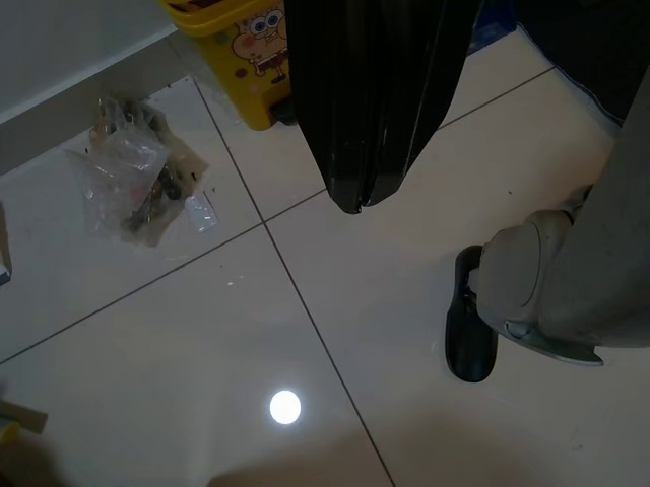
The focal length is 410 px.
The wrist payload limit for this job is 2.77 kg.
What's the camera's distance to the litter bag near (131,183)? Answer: 63.6 cm from the camera.
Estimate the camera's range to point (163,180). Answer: Maybe 66.5 cm.
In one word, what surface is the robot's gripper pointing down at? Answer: Floor
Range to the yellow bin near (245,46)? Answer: Roughly 46.5 cm.
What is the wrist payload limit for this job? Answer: 2.77 kg
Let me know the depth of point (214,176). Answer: It's roughly 67.2 cm from the lens.
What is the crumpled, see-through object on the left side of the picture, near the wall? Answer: A clear plastic bag
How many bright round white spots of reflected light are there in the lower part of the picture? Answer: There is one bright round spot of reflected light.
